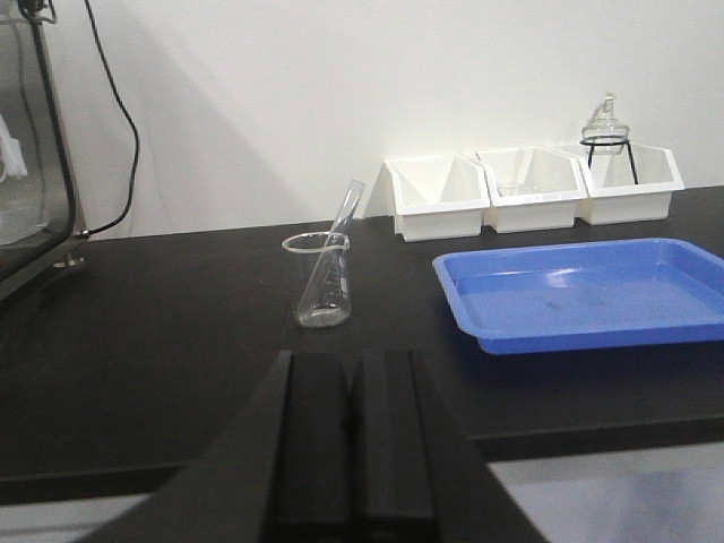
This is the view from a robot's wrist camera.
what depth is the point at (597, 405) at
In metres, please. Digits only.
0.46

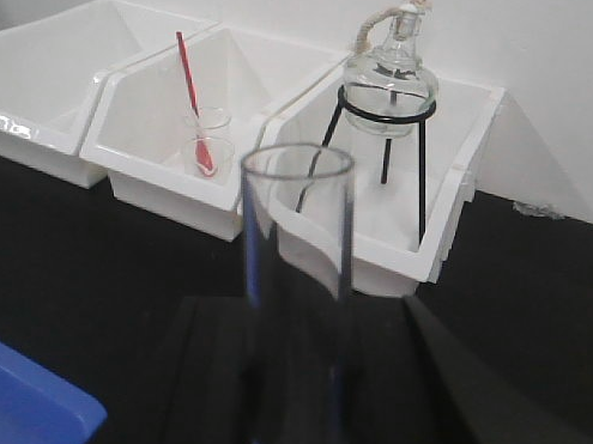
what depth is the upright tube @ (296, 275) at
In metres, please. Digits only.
0.09

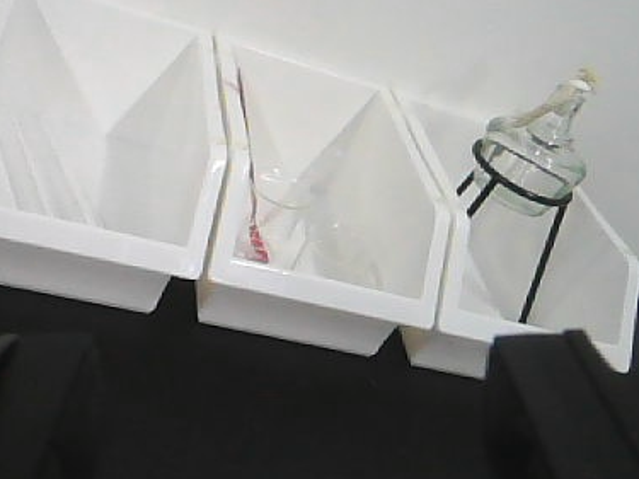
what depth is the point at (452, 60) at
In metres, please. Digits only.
0.70

